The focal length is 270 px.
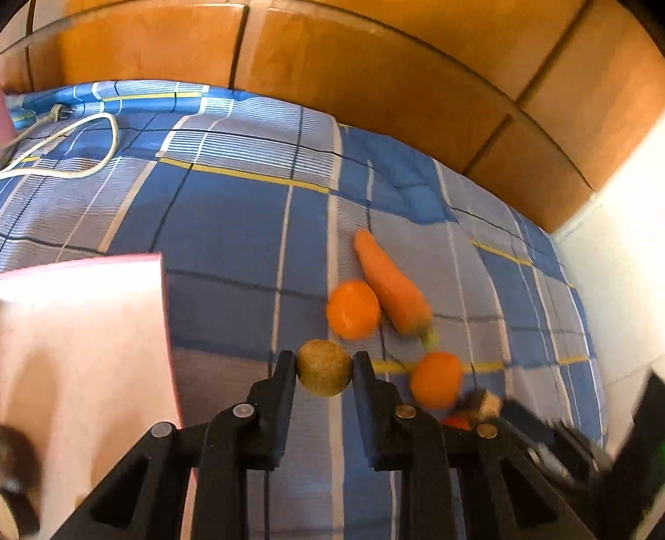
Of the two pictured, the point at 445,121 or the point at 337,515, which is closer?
the point at 337,515

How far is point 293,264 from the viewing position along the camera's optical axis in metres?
0.196

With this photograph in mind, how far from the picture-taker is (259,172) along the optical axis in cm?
23.0

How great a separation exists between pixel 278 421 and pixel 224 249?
13.8cm

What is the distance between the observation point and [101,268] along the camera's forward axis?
113 mm

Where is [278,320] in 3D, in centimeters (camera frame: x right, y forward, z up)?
(-3.5, 17.0, -3.2)

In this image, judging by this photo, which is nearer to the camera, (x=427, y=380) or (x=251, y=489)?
(x=251, y=489)

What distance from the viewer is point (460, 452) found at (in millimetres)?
60

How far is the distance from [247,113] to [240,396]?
294mm

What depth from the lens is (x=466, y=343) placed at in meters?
0.217

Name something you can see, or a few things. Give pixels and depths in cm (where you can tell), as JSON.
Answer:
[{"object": "pink tray", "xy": [81, 333]}, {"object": "checked blue bedcover", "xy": [236, 227], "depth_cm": 19.5}, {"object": "carrot", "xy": [391, 284], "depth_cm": 19.4}, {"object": "white cable", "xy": [75, 174]}, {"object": "small brown-green kiwi", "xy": [325, 368], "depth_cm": 11.0}]

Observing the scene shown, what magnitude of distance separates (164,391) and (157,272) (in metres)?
0.064

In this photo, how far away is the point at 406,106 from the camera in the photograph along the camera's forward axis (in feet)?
1.042

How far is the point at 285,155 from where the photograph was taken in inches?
9.63

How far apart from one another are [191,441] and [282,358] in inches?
2.08

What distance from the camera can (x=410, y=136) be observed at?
35.8 centimetres

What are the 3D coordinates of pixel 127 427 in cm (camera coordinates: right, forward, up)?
(-10.8, 9.4, -8.1)

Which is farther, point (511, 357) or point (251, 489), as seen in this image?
point (511, 357)
